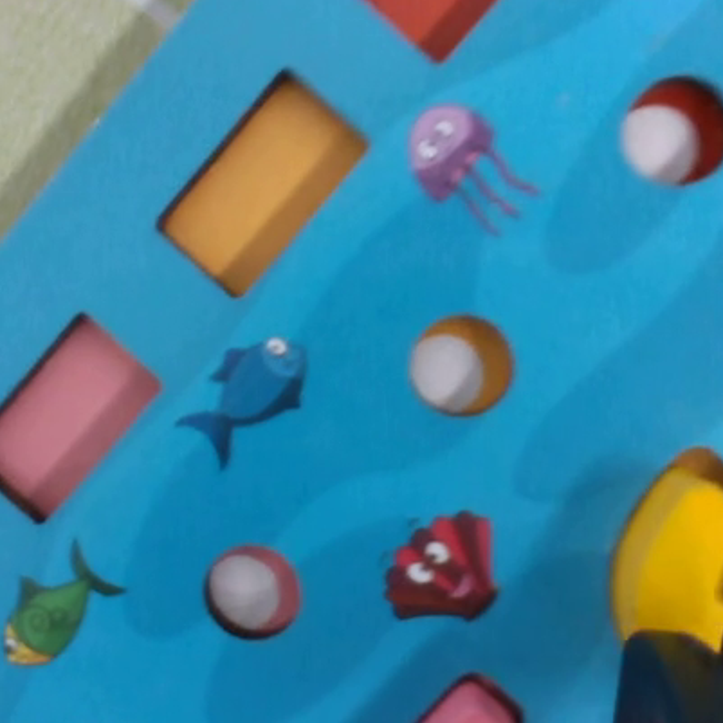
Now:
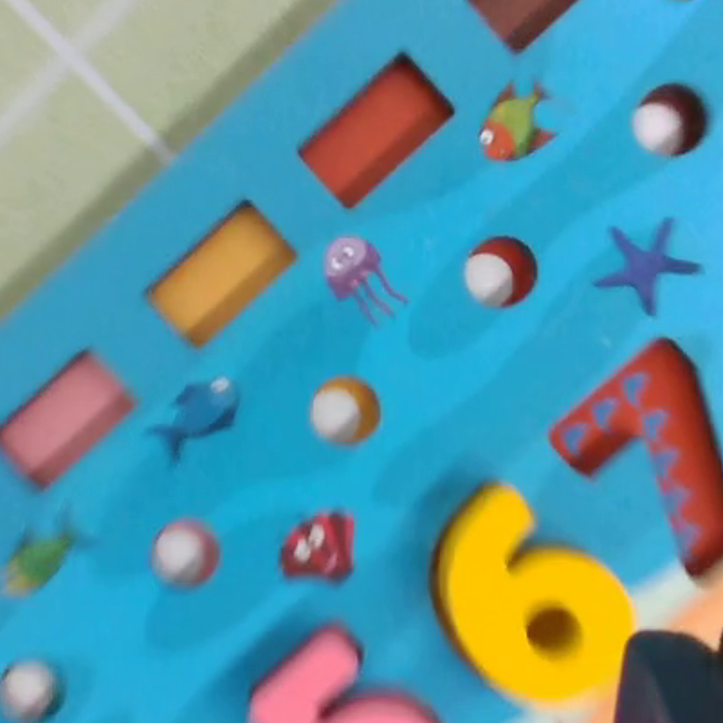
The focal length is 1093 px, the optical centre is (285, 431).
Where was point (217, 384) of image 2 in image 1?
[272, 346]
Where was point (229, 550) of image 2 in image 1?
[314, 583]
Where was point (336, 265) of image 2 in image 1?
[427, 152]
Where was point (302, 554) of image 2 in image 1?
[418, 579]
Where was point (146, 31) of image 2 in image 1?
out of view
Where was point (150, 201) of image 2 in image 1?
[148, 90]
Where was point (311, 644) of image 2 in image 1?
[444, 709]
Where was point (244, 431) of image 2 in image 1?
[317, 409]
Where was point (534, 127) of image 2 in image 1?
out of view
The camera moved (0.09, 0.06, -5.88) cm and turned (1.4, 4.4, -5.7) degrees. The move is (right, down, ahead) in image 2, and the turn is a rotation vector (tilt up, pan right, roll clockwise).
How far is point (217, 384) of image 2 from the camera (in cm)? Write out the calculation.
Match in image 1: (272, 346)
Lens distortion: small
Without the rotation = (272, 346) rotated by (-1.4, -4.4, 5.7) degrees = (195, 367)
Disparity in x = 195 - 217 = -22 px
Pixels from centre = 195 - 285 = -90 px
Depth = (focal length * move right - pixels from centre * move ahead) / disparity = (1093 * 0.09 - (-90) * (-5.88)) / (-22) = (98.37 - 529.2) / (-22) = -430.83 / (-22) = 19.6 cm
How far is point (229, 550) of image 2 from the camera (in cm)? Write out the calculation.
Match in image 1: (314, 583)
Lens distortion: small
Without the rotation = (314, 583) rotated by (-1.4, -4.4, 5.7) degrees = (213, 608)
Disparity in y = 608 - 550 = 58 px
Pixels from centre = 608 - 431 = 177 px
Depth = (focal length * move down - pixels from centre * move ahead) / disparity = (1093 * 0.06 - 177 * (-5.88)) / 58 = (65.58 - (-1040.76)) / 58 = 1106.34 / 58 = 19.1 cm
